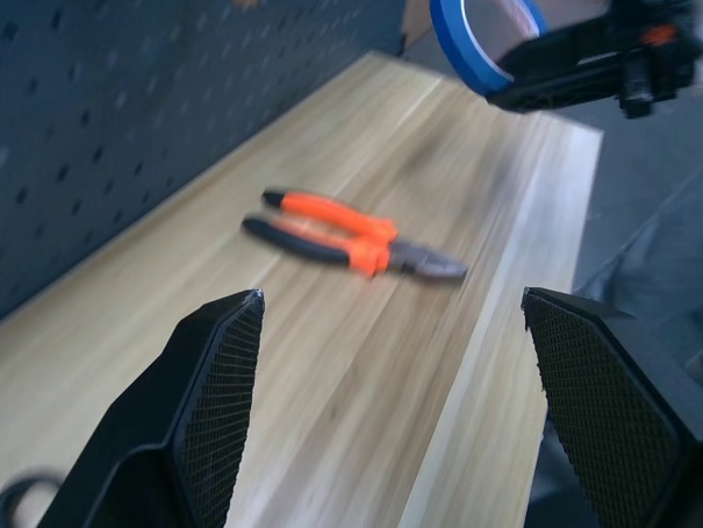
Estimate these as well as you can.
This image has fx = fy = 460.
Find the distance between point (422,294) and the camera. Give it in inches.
12.1 in

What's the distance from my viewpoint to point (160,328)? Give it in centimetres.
26.3 cm

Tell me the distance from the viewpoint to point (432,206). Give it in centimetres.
37.4 cm

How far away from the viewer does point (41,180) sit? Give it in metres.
0.239 m

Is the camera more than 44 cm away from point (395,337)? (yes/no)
No

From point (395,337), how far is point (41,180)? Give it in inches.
8.4 in

